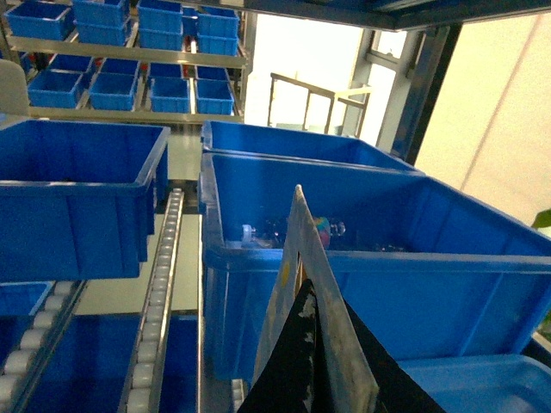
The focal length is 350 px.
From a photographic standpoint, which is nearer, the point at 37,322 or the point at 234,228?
the point at 37,322

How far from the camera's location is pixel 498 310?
0.429m

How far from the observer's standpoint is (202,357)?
40.7cm

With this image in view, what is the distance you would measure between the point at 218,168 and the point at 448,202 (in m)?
0.433

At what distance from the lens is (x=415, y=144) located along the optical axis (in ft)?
2.744

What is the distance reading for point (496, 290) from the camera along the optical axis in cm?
40.8

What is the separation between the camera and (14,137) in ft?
2.410

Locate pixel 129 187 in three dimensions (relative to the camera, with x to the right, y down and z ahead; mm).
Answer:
(-224, -39, 503)

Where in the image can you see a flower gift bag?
(312, 258)

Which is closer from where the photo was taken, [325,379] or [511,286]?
[325,379]

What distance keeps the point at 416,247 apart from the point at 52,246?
0.652 metres

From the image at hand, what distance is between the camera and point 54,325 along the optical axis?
48.0cm

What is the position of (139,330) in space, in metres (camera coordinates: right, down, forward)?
(-0.201, 0.164, 0.482)

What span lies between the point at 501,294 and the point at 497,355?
0.100 metres

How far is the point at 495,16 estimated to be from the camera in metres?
0.576

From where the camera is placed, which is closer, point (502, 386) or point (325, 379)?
point (325, 379)

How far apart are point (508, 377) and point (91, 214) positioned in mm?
614

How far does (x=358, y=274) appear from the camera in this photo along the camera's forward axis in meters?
0.347
